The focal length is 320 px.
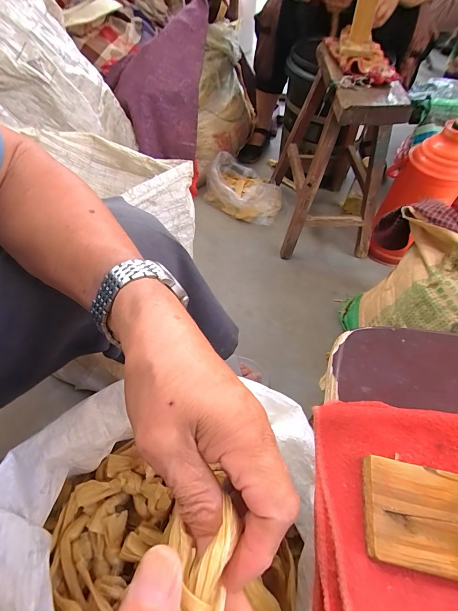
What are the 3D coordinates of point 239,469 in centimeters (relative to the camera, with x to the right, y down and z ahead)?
(0.5, 7.6, 15.0)

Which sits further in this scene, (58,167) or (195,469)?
(58,167)

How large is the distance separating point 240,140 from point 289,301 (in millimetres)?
663

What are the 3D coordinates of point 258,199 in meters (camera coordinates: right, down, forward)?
(0.097, -0.344, 1.044)

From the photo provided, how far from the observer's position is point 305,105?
3.076 ft

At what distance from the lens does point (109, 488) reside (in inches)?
13.48

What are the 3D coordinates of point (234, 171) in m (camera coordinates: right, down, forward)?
(0.021, -0.478, 1.149)

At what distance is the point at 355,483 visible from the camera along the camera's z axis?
0.23 metres

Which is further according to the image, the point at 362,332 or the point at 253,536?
the point at 362,332

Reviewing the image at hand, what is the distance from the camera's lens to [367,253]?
100.1cm

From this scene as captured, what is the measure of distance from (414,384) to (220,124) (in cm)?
108.6

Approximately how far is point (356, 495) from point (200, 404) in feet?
0.50

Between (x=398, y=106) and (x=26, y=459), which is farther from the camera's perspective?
(x=398, y=106)

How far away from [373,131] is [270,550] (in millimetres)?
1317

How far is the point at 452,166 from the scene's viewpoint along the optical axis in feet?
2.49

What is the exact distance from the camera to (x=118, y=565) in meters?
0.33

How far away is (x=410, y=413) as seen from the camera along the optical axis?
25.3cm

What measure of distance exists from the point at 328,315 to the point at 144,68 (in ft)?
3.05

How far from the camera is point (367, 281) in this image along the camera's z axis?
924mm

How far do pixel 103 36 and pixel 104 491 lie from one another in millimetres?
1729

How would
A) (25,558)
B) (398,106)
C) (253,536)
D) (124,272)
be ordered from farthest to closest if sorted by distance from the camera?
(398,106), (25,558), (124,272), (253,536)

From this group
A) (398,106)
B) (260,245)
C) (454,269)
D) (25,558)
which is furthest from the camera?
(260,245)

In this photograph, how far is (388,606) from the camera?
0.19 meters
